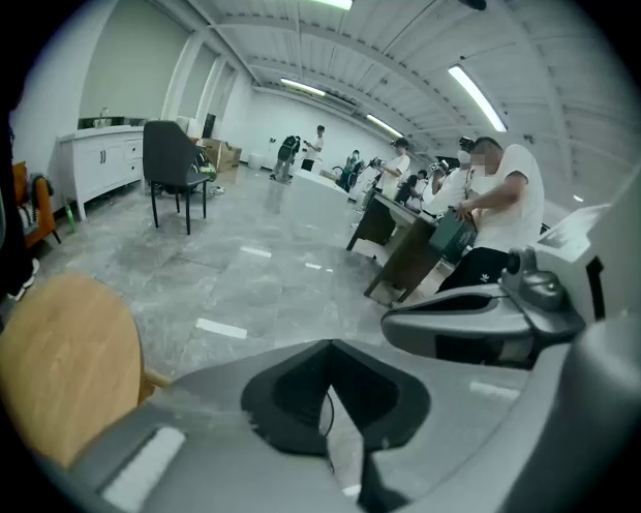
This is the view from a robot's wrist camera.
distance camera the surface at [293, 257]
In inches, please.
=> 53.3 in
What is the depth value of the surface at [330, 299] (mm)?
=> 1090 mm
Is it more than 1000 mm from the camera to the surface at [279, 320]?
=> no
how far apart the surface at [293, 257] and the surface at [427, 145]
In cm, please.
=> 504.1 cm
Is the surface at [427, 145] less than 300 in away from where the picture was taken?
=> yes
